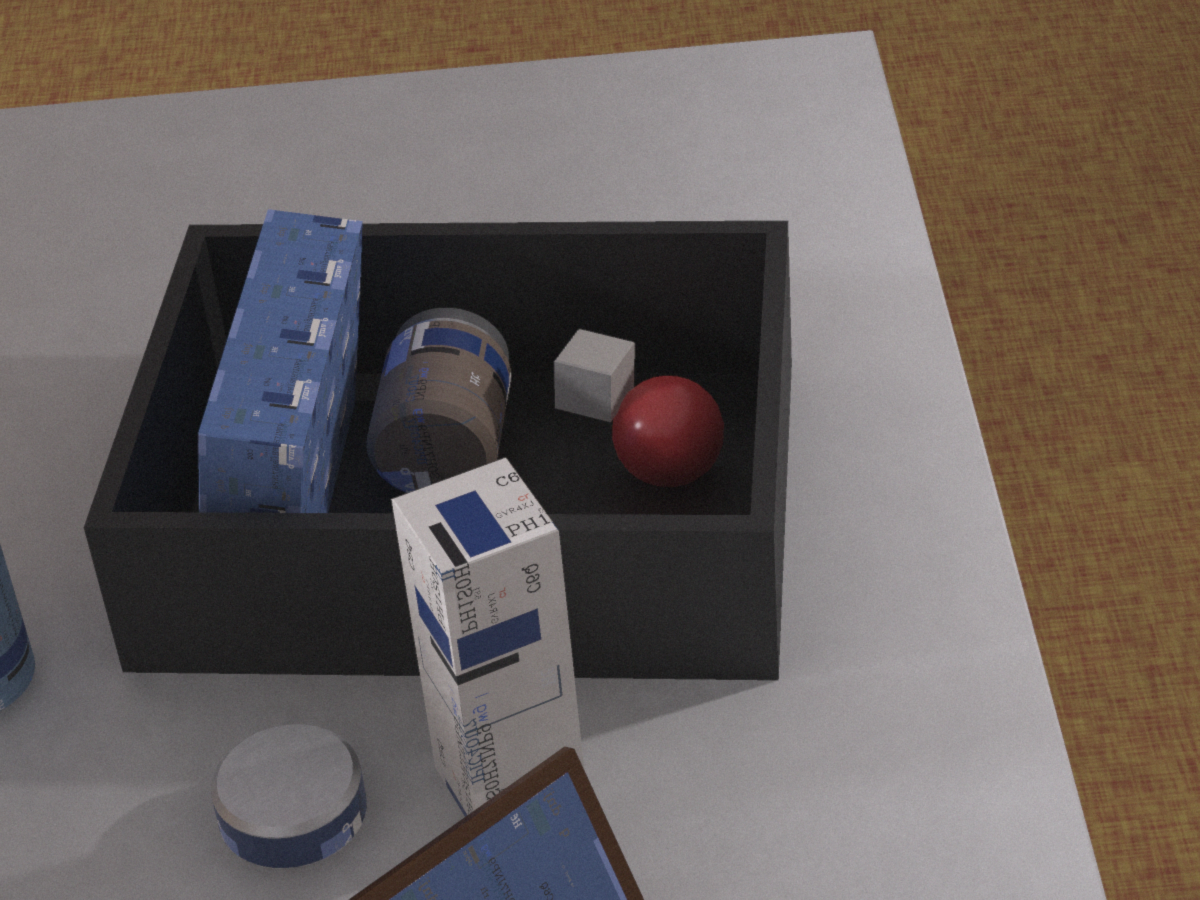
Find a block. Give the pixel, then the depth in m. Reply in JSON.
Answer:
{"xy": [594, 375], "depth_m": 1.602}

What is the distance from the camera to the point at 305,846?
4.643 ft

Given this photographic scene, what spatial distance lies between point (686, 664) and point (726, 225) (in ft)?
1.030

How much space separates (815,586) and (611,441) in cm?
19.1

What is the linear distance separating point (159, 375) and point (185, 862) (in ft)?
1.046

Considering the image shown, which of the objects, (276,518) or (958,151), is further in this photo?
(958,151)

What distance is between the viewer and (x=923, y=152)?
346.0cm

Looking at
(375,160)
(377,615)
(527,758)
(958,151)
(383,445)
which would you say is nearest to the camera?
(527,758)

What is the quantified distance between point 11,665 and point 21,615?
33 millimetres

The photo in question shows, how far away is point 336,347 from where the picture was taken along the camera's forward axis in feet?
5.173

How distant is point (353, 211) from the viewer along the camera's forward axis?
1.914 meters

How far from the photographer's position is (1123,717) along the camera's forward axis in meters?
2.653

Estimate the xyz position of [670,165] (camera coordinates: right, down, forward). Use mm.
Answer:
(53, -216, 1932)

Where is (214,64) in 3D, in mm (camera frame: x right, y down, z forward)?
(-568, -568, 3758)

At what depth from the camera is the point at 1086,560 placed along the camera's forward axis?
2.835 metres

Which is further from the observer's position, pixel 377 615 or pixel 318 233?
pixel 318 233

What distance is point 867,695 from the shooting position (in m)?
1.501

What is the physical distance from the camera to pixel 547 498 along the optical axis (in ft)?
5.407
